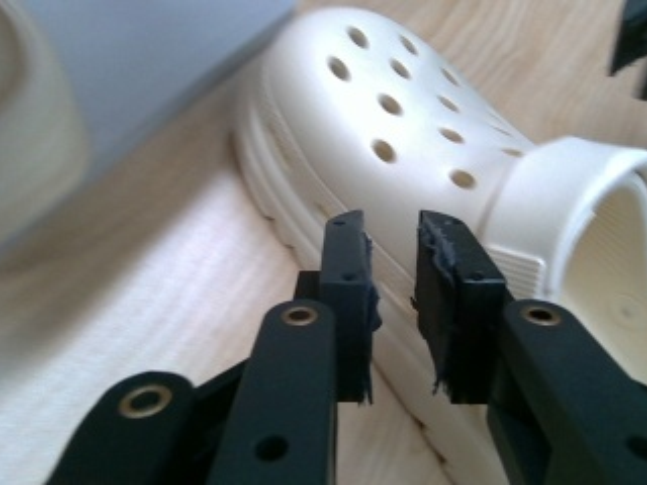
<question>Give me the depth of the spot at <302, 33>. Measure in cm. Reply in plain English.</question>
<answer>It's about 15.9 centimetres away.</answer>
<question>Compare the depth of the spot at <352, 51> and the spot at <189, 134>; which is closer to the camera? Reply in plain English.</question>
<answer>The spot at <352, 51>, by the look of it.</answer>
<question>Which is further off, the spot at <476, 219> or the spot at <567, 43>? Reply in plain English.</question>
<answer>It would be the spot at <567, 43>.</answer>
<question>What's the z-distance of the spot at <352, 300> from the camera, in cm? Reply in plain English.</question>
<answer>7.8 centimetres or so.</answer>
<question>What's the range from the camera to the spot at <239, 461>, in cm? Reply in plain English.</question>
<answer>The depth is 4.8 centimetres.</answer>
<question>Report the point-to-point distance between the spot at <352, 300> and the spot at <352, 51>. Measure in cm. Reply in plain English.</question>
<answer>Best guess: 11.5 centimetres.</answer>
<question>So how far is the spot at <302, 33> from the spot at <476, 219>, in cm? Reply in plain English.</question>
<answer>Straight line: 9.9 centimetres.</answer>
<question>Between the spot at <567, 43> and the spot at <189, 134>, how far is it, in cm? Reply in plain English.</question>
<answer>The distance is about 30.0 centimetres.</answer>
